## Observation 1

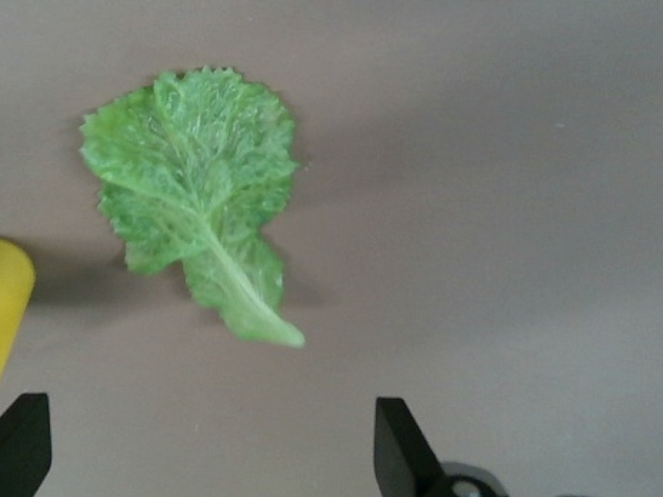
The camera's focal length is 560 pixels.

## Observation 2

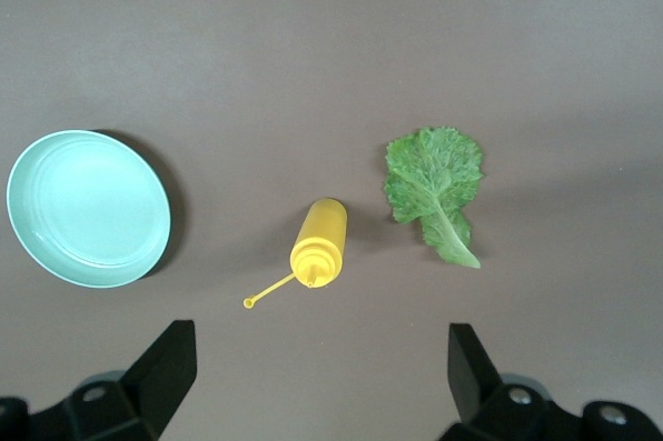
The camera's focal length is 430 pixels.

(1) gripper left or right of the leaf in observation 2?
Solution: left
